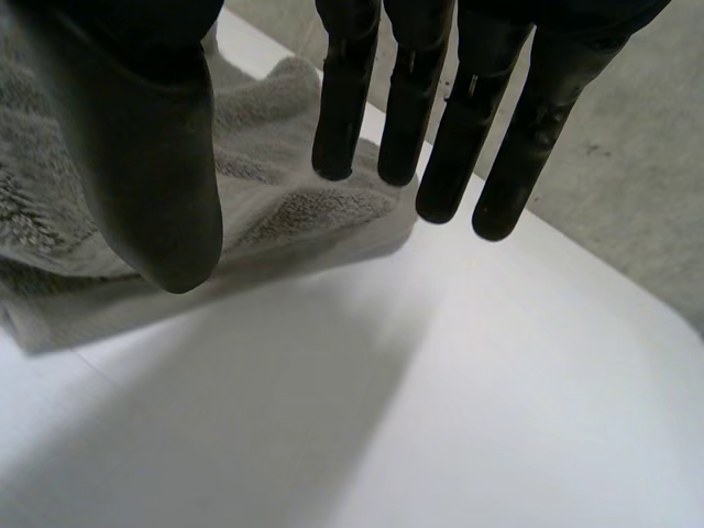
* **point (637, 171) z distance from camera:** 525 millimeters
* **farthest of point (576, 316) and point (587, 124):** Point (587, 124)
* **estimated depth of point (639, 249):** 557 millimeters
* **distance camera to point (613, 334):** 412 millimeters
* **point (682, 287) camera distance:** 555 millimeters
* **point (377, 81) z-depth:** 603 millimeters
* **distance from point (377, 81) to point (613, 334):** 430 millimeters
